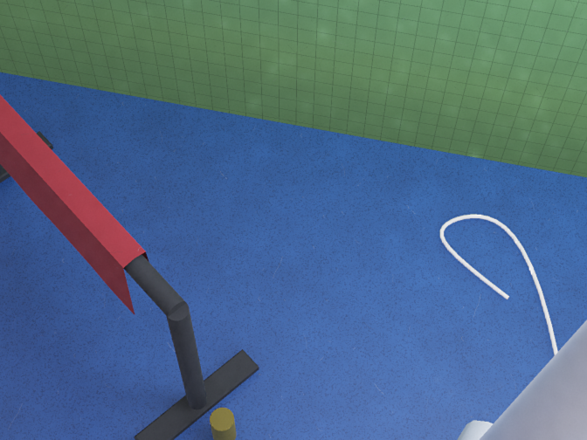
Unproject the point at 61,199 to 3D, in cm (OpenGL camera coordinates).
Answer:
(-22.7, 2.0, -95.0)

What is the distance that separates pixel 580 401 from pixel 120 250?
0.463m

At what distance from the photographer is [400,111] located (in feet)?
4.810

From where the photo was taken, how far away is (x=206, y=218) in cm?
125.0

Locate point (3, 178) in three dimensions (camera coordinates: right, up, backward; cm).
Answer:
(-37.8, 5.4, -127.1)

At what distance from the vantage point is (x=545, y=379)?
2.243 feet

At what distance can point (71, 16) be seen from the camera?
1441 mm

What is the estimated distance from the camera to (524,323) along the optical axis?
1.178m

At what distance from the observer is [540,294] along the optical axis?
1.193m

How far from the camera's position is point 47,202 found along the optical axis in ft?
3.323

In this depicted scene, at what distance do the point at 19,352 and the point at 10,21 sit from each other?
0.575 meters

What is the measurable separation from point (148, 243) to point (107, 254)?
29.8cm

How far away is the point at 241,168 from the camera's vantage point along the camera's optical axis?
1290mm

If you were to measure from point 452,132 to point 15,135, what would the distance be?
726 mm

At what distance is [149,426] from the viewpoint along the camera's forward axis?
3.600ft

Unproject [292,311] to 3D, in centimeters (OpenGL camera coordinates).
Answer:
(-0.2, -11.2, -118.4)
